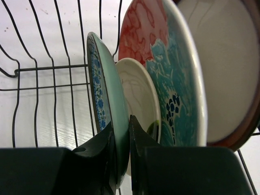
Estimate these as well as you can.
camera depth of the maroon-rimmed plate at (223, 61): 0.13 meters
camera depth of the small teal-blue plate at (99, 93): 0.22 meters
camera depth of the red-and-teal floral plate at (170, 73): 0.14 meters
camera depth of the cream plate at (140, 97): 0.18 meters
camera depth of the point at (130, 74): 0.19 meters
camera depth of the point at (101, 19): 0.36 meters
